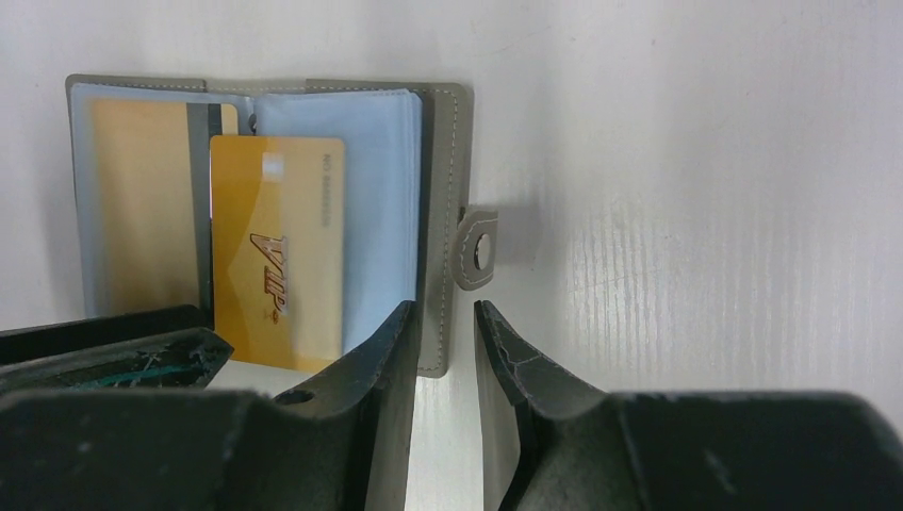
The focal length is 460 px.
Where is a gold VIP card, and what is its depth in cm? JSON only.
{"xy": [277, 175], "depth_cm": 16.0}
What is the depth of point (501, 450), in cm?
7.5
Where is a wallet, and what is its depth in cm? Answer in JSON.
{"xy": [180, 111], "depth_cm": 16.5}
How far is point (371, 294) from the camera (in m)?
0.160
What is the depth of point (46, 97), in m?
0.188
